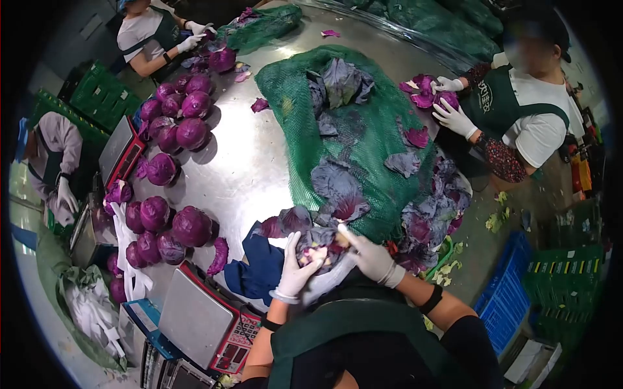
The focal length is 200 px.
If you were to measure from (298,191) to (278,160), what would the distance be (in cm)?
13.2

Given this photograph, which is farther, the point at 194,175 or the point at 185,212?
the point at 194,175

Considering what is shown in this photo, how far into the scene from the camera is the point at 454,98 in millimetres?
507

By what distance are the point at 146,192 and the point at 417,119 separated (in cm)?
109.7

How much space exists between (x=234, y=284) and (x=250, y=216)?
0.210 m

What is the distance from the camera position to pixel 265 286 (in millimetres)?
477

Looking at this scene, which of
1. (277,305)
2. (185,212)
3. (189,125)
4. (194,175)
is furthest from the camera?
(194,175)

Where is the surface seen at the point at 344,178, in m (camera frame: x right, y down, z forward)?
(0.081, -0.036, 0.529)

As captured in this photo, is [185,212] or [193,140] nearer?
[185,212]

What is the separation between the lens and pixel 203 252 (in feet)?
1.809

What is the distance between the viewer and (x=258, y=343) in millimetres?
320

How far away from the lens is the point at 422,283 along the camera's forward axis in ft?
1.106

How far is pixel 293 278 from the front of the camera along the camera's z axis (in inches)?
15.75

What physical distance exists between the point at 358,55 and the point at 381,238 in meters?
0.653

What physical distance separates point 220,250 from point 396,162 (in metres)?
0.596

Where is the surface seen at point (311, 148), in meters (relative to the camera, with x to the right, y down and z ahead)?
(-0.006, -0.123, 0.555)

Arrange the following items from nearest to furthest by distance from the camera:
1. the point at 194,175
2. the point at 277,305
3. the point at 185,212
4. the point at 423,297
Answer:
the point at 423,297 < the point at 277,305 < the point at 185,212 < the point at 194,175

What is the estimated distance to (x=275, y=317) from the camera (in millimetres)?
361

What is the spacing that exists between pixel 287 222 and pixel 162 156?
1.576 feet

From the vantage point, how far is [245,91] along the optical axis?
67.5 centimetres

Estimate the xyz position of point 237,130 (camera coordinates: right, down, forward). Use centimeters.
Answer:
(-26.7, -21.2, 63.7)

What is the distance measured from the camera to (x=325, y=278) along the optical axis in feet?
1.708

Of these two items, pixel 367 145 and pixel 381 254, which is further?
pixel 367 145
